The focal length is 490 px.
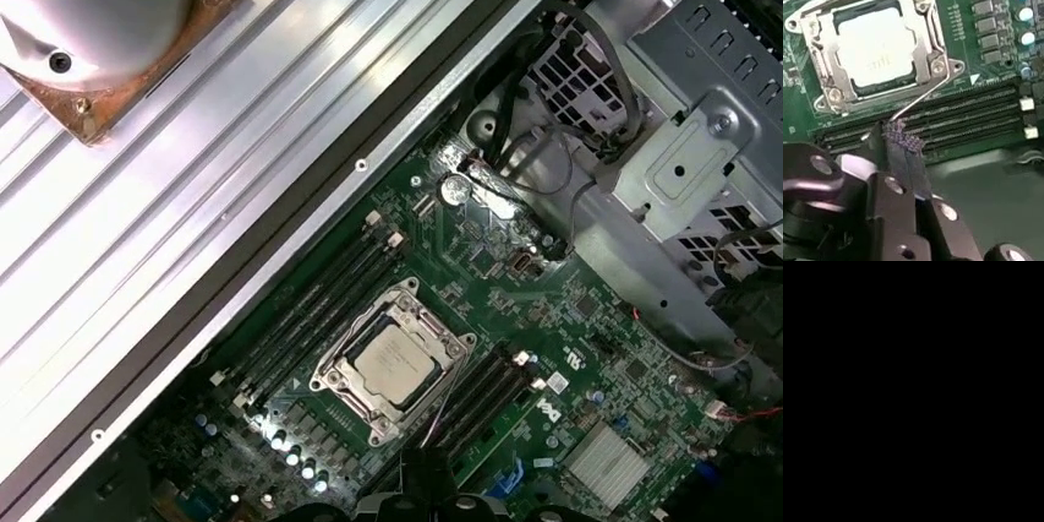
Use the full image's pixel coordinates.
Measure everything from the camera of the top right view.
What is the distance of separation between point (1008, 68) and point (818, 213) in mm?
241

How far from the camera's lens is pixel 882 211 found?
0.357 feet

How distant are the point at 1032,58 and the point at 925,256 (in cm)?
24.9

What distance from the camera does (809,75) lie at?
0.322 metres

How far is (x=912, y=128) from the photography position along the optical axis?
33.8 centimetres

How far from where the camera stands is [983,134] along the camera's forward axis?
1.124ft

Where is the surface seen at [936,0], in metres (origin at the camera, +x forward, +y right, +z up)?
(0.309, 0.013, 0.078)

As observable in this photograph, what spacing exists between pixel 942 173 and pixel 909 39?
96 millimetres

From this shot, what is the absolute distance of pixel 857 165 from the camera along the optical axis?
0.133 metres

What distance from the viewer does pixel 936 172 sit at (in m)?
0.348

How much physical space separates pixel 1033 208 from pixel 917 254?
0.656ft

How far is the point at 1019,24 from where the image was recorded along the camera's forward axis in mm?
318

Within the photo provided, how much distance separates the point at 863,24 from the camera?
30.4 cm

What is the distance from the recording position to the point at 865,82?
31.7cm

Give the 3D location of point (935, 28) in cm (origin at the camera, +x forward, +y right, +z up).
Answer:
(31.1, 1.3, 6.2)

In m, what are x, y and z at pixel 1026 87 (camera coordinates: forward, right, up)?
(0.314, 0.068, 0.025)

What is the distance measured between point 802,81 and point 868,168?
0.664 feet

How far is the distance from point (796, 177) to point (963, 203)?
0.692ft
